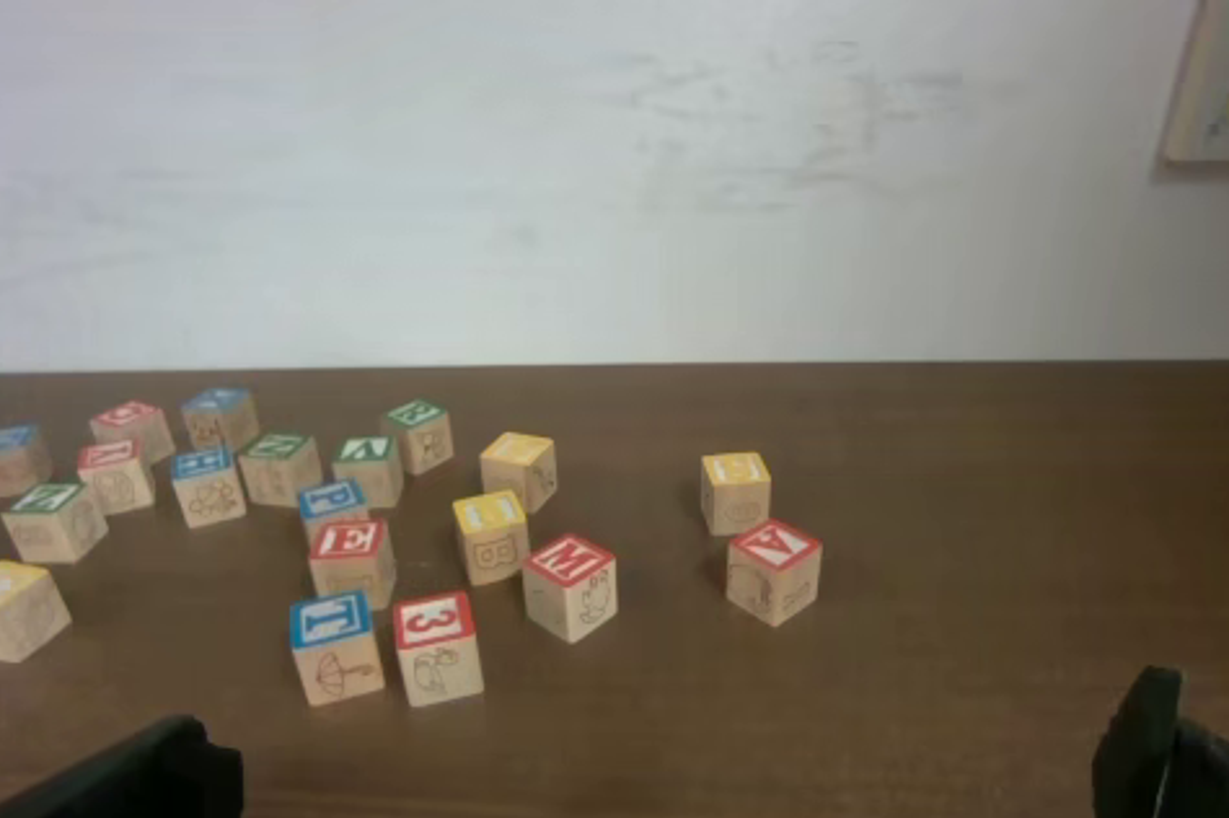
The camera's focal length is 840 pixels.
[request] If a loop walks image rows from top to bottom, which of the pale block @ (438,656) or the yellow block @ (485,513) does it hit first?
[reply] the yellow block
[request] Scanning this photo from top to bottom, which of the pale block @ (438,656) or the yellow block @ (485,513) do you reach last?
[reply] the pale block
